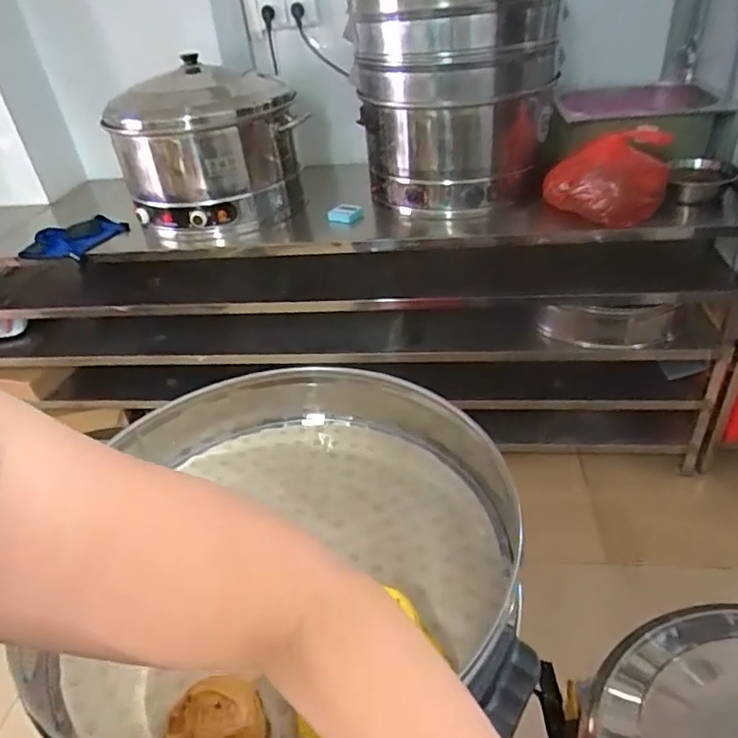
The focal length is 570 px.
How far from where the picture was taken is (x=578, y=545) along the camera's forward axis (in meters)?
1.514

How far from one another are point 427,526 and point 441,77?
3.265 feet

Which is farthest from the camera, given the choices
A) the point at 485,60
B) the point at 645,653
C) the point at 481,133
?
the point at 481,133

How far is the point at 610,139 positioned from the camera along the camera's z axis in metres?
1.273

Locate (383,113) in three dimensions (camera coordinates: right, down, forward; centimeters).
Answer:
(3.4, -61.5, 136.7)

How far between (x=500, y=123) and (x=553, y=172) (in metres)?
0.169

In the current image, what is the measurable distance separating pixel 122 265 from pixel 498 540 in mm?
1376

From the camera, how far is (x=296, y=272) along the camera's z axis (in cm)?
150.0

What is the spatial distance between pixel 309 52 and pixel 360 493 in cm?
142.6

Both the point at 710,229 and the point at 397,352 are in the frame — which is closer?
the point at 710,229

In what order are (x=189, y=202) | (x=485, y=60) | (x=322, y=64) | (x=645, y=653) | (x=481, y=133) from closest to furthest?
(x=645, y=653)
(x=485, y=60)
(x=481, y=133)
(x=189, y=202)
(x=322, y=64)

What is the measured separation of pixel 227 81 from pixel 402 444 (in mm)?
1070

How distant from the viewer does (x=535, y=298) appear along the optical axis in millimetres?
1436

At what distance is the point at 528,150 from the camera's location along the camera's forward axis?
1.396m

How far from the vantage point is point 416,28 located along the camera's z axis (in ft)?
3.850

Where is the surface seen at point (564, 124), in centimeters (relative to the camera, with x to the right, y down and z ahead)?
(47.3, -59.0, 137.4)

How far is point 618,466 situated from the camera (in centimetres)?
166.4

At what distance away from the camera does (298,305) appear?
1.553 meters

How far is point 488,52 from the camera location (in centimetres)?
115.4

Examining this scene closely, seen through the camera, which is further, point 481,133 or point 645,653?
point 481,133

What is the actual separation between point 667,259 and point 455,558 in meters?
1.282

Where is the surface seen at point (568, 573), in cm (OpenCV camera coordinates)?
(50.9, 52.1, 145.2)
